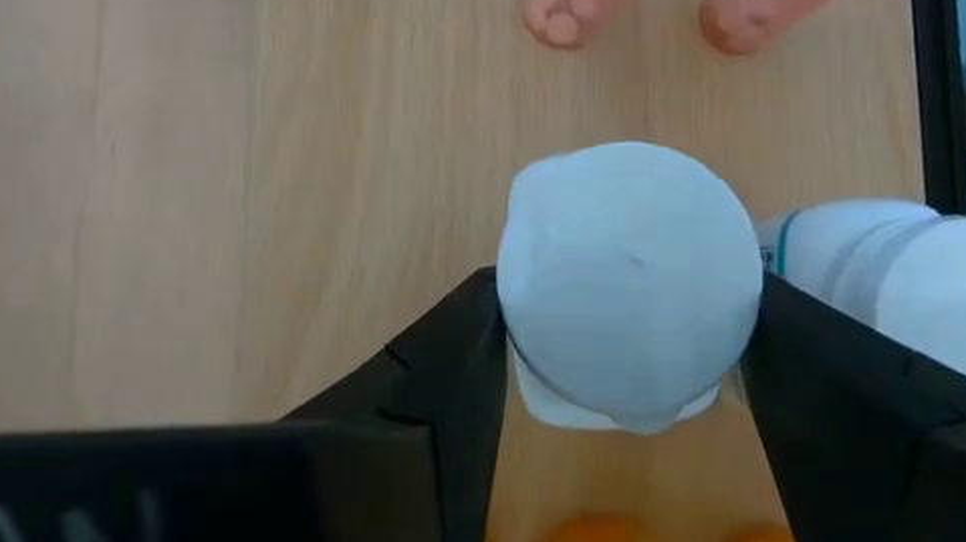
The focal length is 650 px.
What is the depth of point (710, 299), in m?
0.09
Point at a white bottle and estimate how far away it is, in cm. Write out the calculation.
Pixel: (630, 264)
Edges: (630, 144), (630, 430)
Apparent size = 430 - 144 = 286 px
Actual size ≈ 4.1 cm
Depth = focal length × actual size / apparent size = 650 × 4.1 / 286 = 9.3 cm
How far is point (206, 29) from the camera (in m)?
0.21
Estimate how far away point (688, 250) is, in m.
0.09
